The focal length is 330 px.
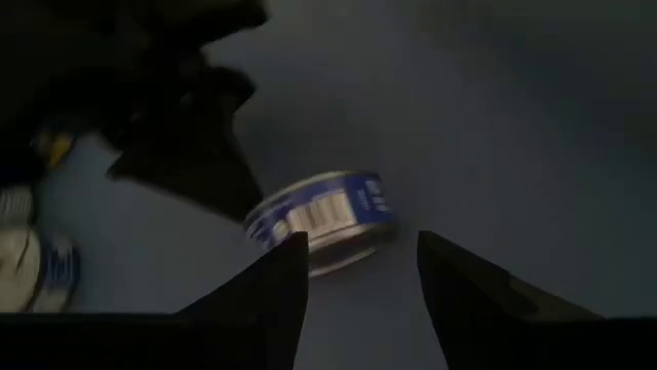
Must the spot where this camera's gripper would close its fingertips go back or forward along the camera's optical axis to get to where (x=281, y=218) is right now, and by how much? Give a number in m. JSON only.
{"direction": "forward", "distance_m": 0.056}

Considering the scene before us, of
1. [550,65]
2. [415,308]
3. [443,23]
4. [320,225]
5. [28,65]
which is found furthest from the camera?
[443,23]

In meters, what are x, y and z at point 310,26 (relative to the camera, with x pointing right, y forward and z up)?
(-0.019, 0.311, 0.151)

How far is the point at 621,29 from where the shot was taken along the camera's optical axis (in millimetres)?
245

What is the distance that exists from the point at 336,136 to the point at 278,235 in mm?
125

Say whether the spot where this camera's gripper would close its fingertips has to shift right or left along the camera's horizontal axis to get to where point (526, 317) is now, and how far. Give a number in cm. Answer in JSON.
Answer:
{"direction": "right", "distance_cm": 2.4}

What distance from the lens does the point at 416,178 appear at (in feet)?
0.79

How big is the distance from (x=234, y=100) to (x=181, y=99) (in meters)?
0.09

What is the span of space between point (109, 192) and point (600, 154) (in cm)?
38.7

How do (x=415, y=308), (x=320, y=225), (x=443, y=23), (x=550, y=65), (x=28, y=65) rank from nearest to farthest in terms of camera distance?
(x=28, y=65)
(x=320, y=225)
(x=415, y=308)
(x=550, y=65)
(x=443, y=23)

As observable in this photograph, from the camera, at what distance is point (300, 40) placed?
30.8 centimetres

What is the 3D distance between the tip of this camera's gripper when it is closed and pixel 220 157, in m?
0.10

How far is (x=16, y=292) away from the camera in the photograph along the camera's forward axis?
244 mm

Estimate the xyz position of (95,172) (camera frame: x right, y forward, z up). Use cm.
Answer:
(-21.8, 30.7, 1.4)

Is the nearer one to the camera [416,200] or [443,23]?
[416,200]

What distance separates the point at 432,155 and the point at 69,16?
220 mm

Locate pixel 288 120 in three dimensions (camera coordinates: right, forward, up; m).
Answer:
(-0.035, 0.281, 0.056)

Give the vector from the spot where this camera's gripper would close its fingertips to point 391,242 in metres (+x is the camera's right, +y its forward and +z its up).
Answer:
(0.032, 0.121, -0.019)

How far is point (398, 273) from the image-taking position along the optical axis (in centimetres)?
22.3

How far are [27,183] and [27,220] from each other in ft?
0.76

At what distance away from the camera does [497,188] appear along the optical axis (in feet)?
0.75

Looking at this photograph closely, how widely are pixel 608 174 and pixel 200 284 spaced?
29.3 centimetres

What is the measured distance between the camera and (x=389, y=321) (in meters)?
0.21

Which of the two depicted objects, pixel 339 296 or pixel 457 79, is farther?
pixel 457 79

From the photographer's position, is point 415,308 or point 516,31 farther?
point 516,31

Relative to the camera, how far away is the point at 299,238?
99mm

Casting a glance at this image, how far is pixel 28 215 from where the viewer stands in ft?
0.96
